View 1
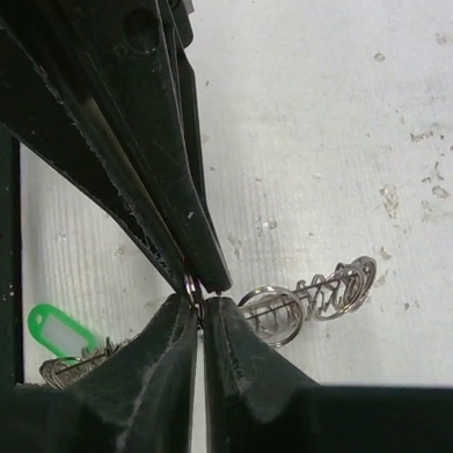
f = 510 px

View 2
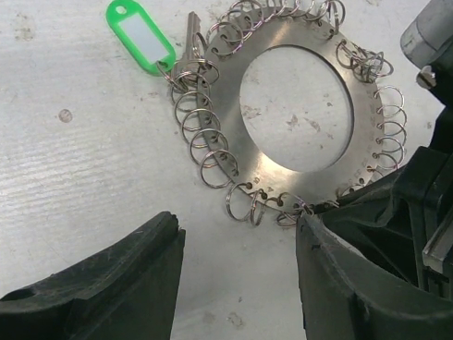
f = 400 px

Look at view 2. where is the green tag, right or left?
left
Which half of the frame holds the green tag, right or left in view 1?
left
